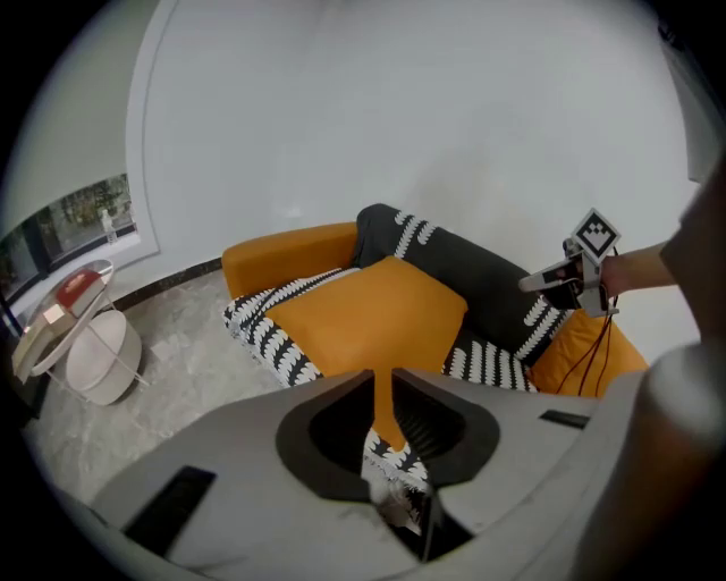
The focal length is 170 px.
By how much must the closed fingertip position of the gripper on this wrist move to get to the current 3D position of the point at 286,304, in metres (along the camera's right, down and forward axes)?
(-0.202, -0.012, 0.261)

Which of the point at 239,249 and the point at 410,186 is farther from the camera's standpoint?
the point at 410,186

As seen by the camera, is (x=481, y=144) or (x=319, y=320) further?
(x=481, y=144)

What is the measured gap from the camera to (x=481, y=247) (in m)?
0.565

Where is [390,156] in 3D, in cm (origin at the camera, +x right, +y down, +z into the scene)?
(8.9, -57.4, 63.8)

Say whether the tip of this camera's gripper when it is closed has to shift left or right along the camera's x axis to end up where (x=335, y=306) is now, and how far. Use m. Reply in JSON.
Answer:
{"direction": "left", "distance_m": 0.086}

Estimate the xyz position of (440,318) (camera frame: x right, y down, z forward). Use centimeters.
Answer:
(19.1, 8.5, 44.1)

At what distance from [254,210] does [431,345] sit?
128.4cm

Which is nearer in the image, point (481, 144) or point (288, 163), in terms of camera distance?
point (481, 144)

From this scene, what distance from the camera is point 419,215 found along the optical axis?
67.9cm

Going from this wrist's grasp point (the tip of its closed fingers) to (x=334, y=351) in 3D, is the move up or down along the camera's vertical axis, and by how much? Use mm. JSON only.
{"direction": "down", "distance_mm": 68}

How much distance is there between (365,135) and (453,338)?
0.915 metres

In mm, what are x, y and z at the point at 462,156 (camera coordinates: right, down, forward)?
(341, -488, 496)

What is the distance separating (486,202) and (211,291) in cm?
144.5

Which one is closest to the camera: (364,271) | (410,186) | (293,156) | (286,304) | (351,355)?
(351,355)

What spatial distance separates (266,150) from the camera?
79.5 centimetres

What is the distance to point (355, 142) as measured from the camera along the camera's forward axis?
2.253ft

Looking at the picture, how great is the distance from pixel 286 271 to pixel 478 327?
0.720 meters

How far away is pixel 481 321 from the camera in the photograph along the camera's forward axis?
577 millimetres

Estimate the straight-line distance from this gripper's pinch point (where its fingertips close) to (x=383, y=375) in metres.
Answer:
0.211

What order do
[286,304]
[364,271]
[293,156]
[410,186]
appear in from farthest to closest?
[293,156], [410,186], [364,271], [286,304]

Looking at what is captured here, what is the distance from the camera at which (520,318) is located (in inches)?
19.73

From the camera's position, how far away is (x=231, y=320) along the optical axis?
41.2cm

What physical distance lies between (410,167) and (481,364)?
0.796m

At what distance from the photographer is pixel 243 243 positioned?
41.0 centimetres

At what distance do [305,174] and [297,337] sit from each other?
1.014 metres

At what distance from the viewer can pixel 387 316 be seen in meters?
0.391
